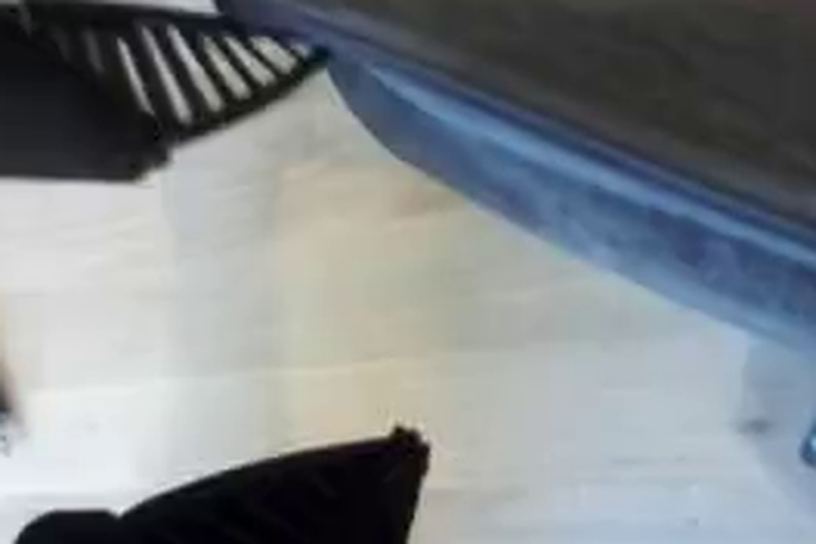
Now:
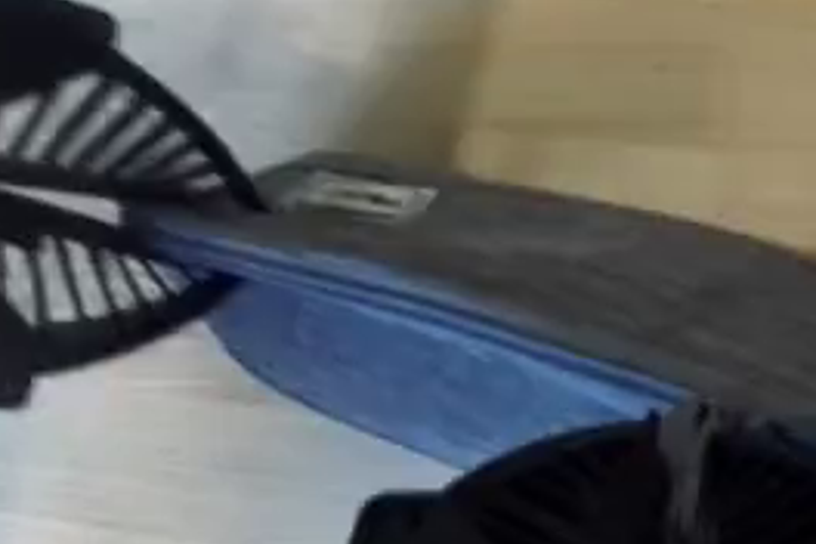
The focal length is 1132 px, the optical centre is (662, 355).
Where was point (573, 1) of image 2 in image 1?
out of view
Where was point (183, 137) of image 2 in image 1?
out of view
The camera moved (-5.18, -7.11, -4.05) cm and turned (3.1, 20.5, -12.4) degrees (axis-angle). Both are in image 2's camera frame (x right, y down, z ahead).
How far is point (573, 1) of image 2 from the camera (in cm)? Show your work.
In image 1: out of view, so can't triangulate
Estimated depth ≈ 33.5 cm
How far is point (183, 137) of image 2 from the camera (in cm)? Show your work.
In image 1: out of view, so can't triangulate
Estimated depth ≈ 26.5 cm
